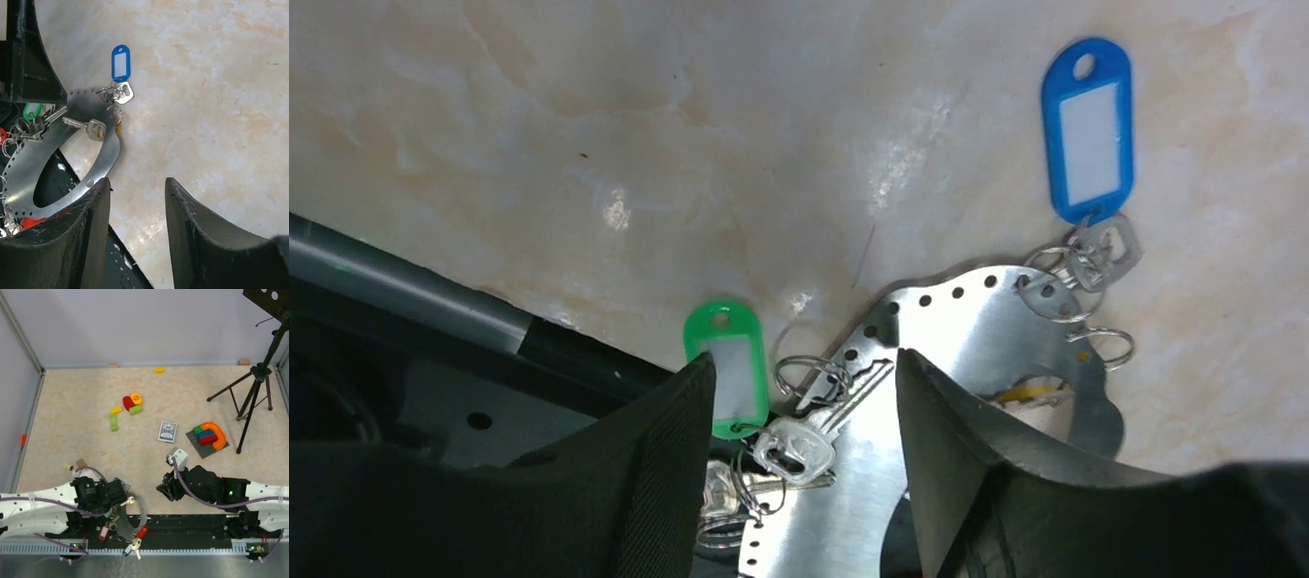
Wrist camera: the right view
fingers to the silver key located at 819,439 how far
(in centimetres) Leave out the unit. 3.4
